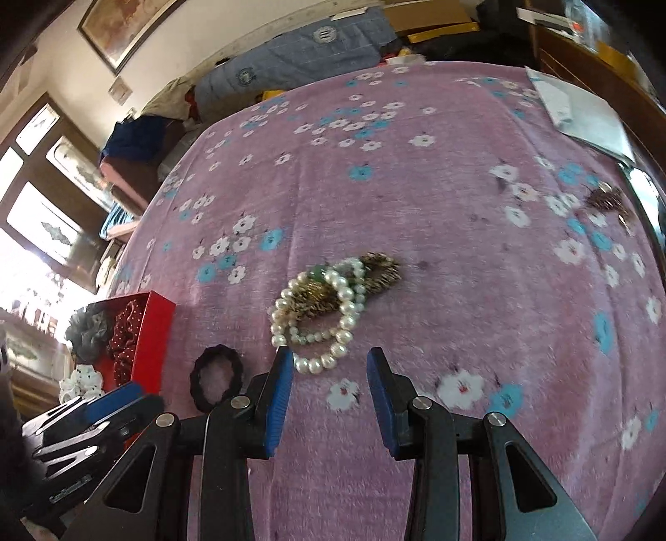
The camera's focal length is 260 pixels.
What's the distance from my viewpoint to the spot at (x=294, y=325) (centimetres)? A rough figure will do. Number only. 17
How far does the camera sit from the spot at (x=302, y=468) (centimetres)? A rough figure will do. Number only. 13
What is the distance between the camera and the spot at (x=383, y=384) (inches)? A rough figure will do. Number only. 3
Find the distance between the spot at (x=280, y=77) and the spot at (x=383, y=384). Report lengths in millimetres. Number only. 1604
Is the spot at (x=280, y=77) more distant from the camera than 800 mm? yes
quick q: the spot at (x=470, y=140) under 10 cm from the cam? no
